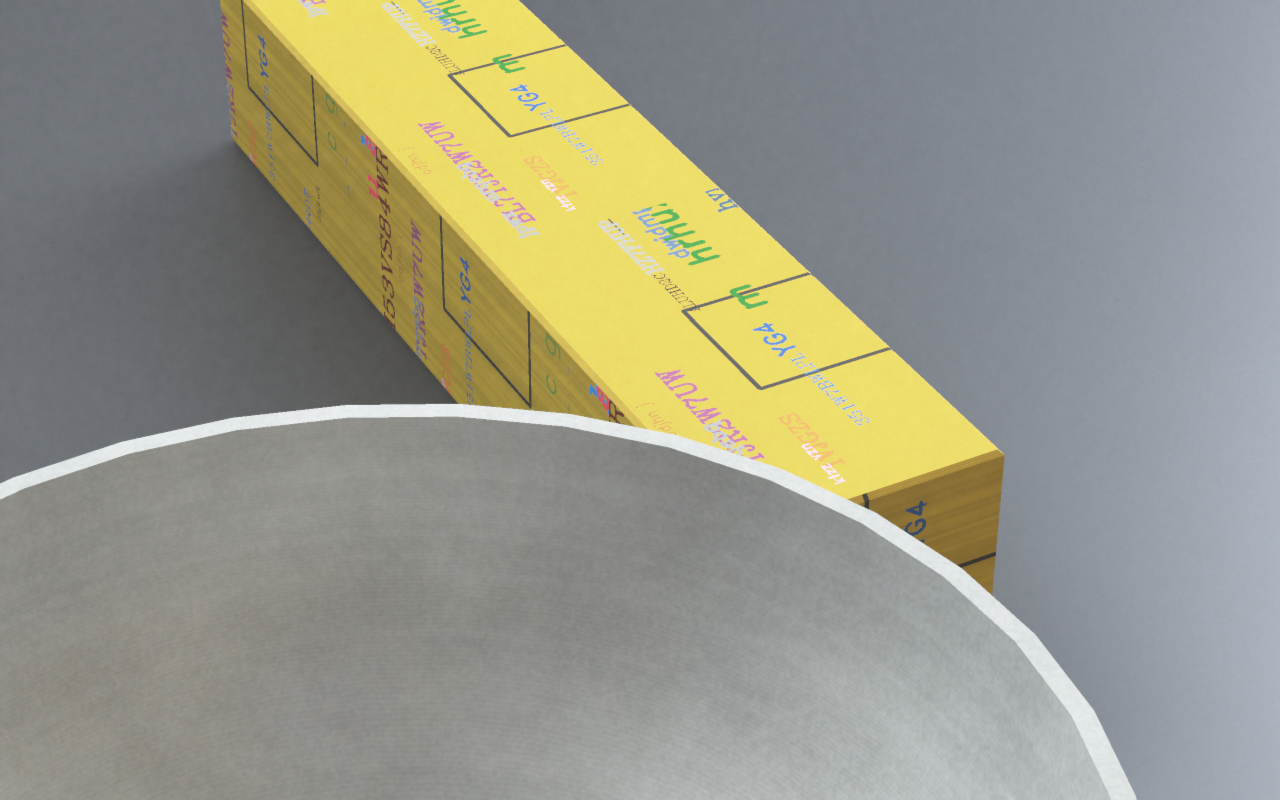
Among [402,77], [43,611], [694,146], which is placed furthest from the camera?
[694,146]

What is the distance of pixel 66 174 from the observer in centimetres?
60.1

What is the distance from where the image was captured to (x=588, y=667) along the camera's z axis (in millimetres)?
440

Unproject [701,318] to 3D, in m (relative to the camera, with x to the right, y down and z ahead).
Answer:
(0.010, -0.013, 0.495)

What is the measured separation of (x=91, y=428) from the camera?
1.751 ft

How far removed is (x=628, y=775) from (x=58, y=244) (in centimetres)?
19.6

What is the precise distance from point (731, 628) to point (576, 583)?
23mm

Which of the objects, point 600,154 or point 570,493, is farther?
point 600,154

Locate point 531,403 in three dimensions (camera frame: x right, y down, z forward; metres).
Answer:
(-0.017, 0.001, 0.508)

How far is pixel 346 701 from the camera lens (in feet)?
1.449

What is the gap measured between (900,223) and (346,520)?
0.590ft

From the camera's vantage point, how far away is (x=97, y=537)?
1.408 feet

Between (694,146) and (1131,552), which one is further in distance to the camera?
(694,146)

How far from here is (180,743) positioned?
1.429 feet

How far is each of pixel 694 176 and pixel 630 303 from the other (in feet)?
0.131

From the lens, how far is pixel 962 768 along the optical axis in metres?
0.406

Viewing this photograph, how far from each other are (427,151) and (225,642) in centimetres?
12.6

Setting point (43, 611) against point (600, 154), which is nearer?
point (43, 611)

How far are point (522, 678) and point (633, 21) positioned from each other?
0.241 m

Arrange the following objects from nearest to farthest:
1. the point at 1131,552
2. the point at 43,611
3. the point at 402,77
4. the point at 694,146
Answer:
the point at 43,611 → the point at 1131,552 → the point at 402,77 → the point at 694,146

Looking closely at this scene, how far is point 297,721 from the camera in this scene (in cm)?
44.0

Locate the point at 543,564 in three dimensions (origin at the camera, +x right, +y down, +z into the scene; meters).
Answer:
(-0.013, 0.023, 0.440)

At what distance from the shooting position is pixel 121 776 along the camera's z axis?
16.98 inches
